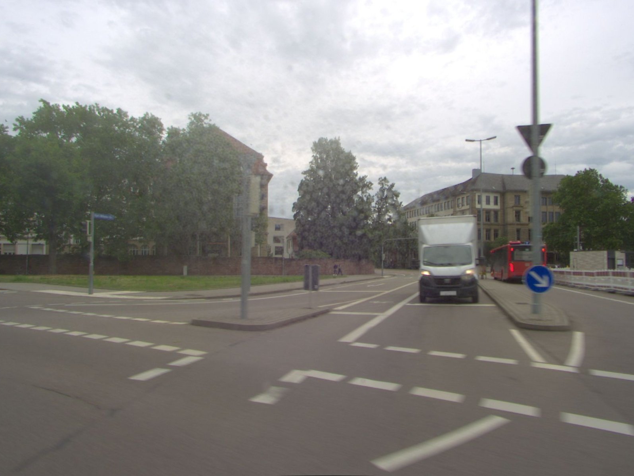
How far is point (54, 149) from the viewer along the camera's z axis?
28.0 m

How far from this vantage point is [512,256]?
2829cm

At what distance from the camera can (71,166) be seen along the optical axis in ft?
102

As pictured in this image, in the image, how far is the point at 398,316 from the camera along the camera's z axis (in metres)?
10.3

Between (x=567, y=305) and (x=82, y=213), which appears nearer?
(x=567, y=305)

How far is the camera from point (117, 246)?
4581cm

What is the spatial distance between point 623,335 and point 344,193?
190 ft

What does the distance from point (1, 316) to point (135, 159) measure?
37.3m

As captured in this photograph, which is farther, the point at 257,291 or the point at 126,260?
the point at 126,260

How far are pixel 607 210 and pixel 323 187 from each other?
182 feet

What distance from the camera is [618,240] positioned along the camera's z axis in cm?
7271

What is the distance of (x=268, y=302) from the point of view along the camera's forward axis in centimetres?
1534

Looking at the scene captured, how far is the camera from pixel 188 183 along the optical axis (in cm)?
4190

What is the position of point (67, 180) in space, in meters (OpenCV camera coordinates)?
(-18.01, -4.00, 28.61)

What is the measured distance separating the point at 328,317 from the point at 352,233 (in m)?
49.6

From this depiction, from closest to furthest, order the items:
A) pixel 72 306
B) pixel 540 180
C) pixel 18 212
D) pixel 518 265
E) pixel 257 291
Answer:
1. pixel 540 180
2. pixel 72 306
3. pixel 257 291
4. pixel 518 265
5. pixel 18 212

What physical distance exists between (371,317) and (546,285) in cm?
409

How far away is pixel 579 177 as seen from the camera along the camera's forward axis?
258 ft

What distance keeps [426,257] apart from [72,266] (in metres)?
44.7

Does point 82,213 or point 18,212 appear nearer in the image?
point 18,212

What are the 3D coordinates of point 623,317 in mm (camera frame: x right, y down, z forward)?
(7820, 1950, 9718)

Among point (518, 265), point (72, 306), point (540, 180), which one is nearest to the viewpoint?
point (540, 180)

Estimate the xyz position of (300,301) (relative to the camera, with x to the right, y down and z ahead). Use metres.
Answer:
(-0.66, 2.44, 15.42)
